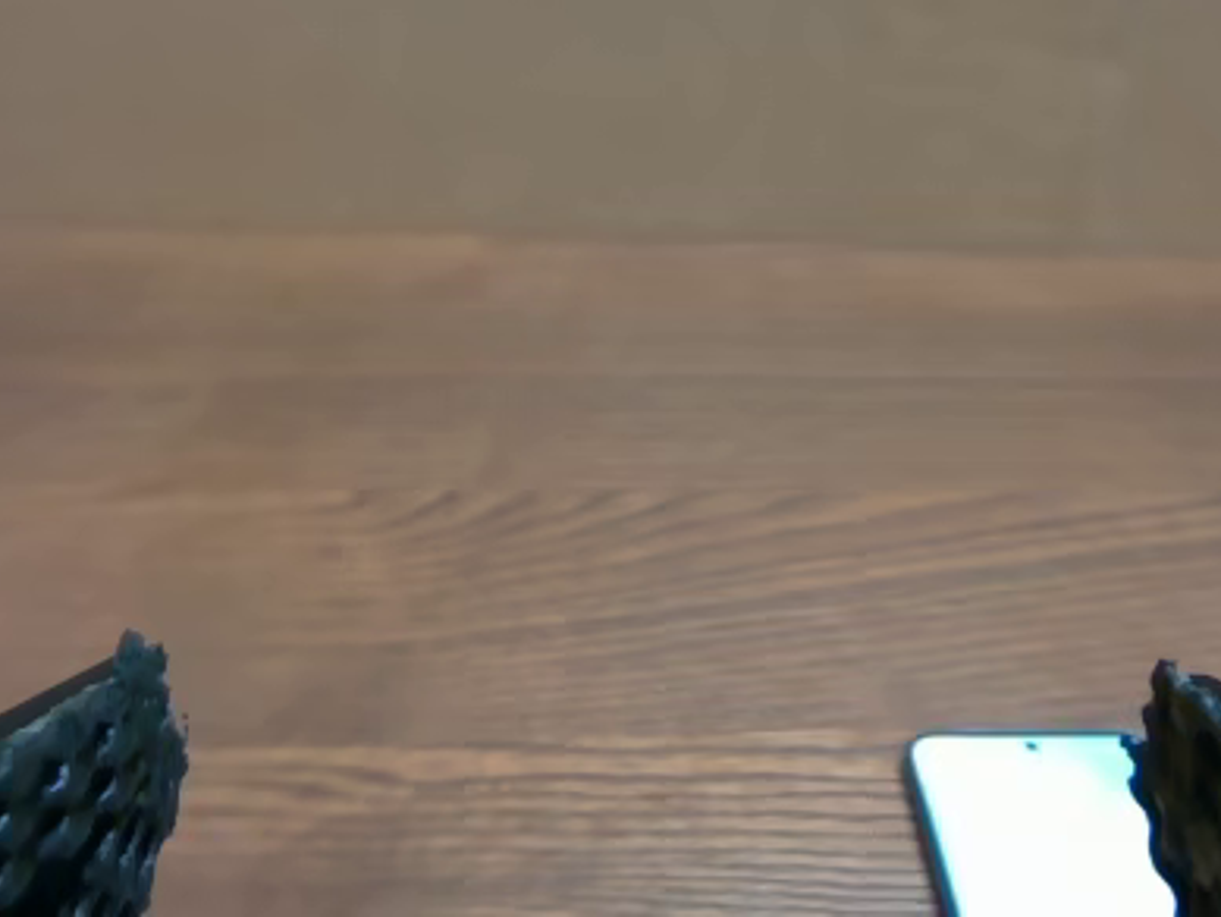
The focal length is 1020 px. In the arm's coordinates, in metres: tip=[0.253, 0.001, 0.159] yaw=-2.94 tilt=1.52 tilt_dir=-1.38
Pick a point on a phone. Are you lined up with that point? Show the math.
Phone: at (1031, 821)
Where the gripper would land if lowered vertically: below the picture
Offset right in the picture ≈ 0.112 m
Offset up in the picture ≈ 0.111 m
Picture right, in the arm's axes = (cos(yaw), sin(yaw)) = (cos(-2.94), sin(-2.94)) = (-0.980, -0.200)
Picture up, in the arm's axes = (-sin(yaw), cos(yaw)) = (0.200, -0.980)
Move = offset right * picture right + offset up * picture up = 0.112 * (-0.980, -0.200) + 0.111 * (0.200, -0.980) = (-0.088, -0.131) m
Target = tip + move = (0.253, 0.001) + (-0.088, -0.131) = (0.165, -0.130) m
Distance to move = sqrt((-0.088)^2 + (-0.131)^2) = 0.158 m
Lined up (within 0.02 m)? 0.158 >= 0.02, so no
